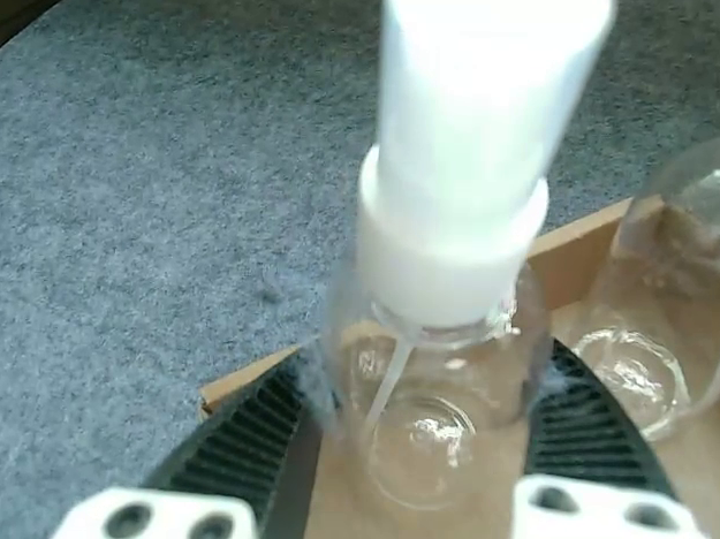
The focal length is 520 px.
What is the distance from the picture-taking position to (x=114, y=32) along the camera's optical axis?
327 mm

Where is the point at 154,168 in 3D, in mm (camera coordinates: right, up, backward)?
(-100, 49, -255)

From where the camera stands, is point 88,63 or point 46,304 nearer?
point 46,304

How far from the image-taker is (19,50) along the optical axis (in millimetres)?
333

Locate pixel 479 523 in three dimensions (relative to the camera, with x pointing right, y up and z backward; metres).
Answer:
(0.034, -0.073, -0.149)

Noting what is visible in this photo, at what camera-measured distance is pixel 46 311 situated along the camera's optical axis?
216 millimetres

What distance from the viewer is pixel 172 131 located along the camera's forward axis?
0.27 m

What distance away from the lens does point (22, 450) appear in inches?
7.24

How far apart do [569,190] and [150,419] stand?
0.602 feet

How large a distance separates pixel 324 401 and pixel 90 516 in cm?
5.0

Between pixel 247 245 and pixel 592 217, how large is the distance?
13.4 centimetres

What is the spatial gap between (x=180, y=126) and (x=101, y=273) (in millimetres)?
91

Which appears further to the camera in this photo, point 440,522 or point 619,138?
point 619,138

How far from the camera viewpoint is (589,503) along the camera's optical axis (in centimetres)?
7.2

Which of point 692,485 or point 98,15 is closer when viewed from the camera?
point 692,485

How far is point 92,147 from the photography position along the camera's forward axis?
270 millimetres

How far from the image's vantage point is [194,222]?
0.762 ft

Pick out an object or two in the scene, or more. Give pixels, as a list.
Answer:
- clear bottle [425,376]
